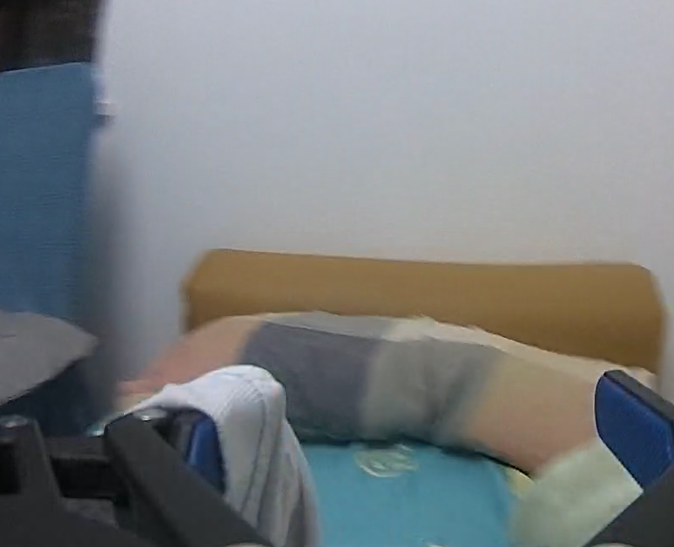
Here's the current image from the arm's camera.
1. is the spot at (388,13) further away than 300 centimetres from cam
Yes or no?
no
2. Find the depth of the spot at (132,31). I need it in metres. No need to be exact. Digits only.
1.27
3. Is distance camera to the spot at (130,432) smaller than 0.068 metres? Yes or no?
no
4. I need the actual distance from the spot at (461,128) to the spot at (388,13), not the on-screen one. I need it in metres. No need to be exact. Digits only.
0.27
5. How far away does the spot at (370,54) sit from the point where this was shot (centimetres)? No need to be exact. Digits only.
115
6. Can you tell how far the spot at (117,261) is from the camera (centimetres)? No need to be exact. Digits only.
132
